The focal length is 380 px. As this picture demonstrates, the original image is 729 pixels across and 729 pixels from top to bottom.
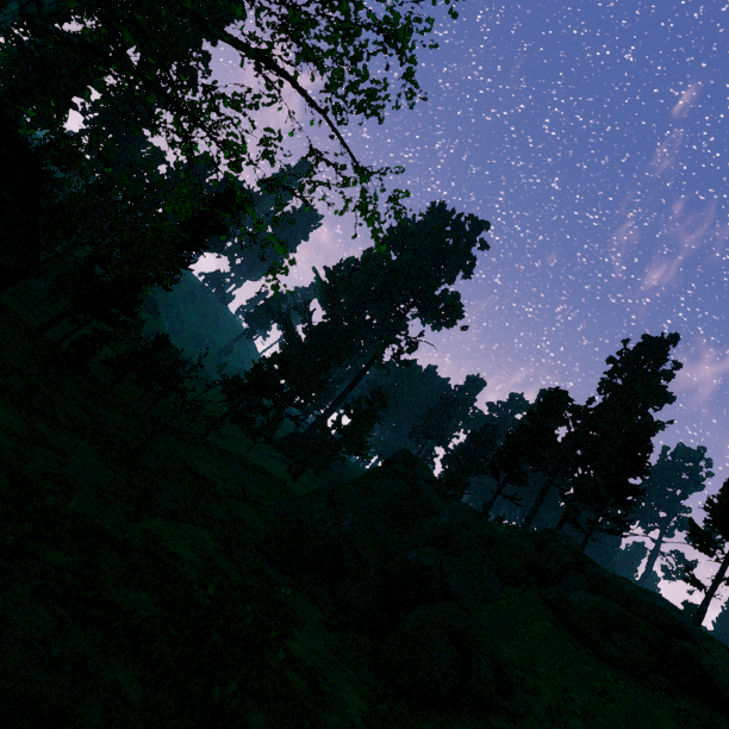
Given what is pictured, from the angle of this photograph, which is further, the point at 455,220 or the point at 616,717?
the point at 455,220

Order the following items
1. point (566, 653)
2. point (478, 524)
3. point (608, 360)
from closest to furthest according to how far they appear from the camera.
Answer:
point (566, 653) < point (478, 524) < point (608, 360)

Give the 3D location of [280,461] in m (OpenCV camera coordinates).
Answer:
(-11.36, 13.15, 51.55)

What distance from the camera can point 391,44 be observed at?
10269mm

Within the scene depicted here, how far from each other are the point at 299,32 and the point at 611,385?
56430 mm

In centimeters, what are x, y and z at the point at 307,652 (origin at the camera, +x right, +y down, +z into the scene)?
(-190, 965, 1275)

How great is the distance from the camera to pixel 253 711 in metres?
8.11

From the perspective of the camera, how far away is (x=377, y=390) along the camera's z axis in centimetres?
5942

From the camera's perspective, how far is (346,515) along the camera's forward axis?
20023 millimetres

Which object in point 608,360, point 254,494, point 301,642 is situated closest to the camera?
point 301,642

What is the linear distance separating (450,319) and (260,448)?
3812 cm

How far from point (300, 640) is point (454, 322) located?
60575 millimetres

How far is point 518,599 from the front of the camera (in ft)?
78.3

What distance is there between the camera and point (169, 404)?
1956 inches

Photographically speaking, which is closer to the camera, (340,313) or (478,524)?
(478,524)

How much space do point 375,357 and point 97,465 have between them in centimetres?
5575

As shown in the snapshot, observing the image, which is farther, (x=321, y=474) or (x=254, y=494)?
(x=321, y=474)

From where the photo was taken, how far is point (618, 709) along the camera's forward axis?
1729 cm

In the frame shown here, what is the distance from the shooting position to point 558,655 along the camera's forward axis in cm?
1993

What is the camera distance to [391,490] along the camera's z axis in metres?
31.5

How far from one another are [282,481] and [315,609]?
21.2 meters

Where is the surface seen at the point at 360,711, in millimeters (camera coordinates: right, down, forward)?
(-125, 10393, 11372)

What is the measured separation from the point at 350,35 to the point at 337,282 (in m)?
66.6
